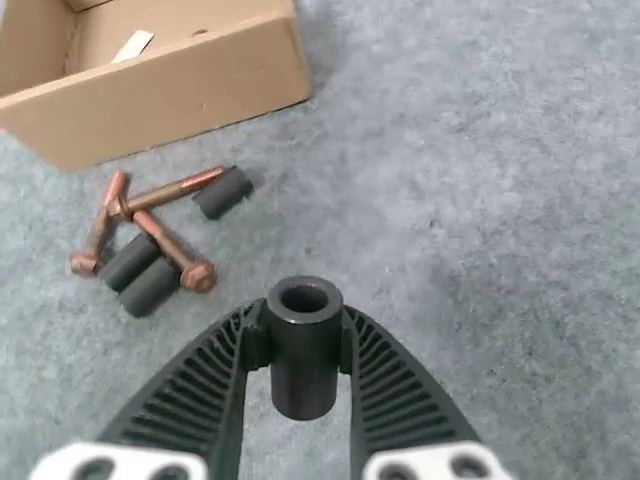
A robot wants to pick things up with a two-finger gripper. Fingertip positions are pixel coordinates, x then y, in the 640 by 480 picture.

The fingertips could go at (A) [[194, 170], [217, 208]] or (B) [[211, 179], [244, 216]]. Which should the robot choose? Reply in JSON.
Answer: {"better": "B", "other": "finger_hits_object"}

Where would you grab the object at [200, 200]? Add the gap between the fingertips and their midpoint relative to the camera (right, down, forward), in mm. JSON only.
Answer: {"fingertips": [[186, 226], [270, 173]], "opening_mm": 61, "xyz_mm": [-62, -25, 279]}

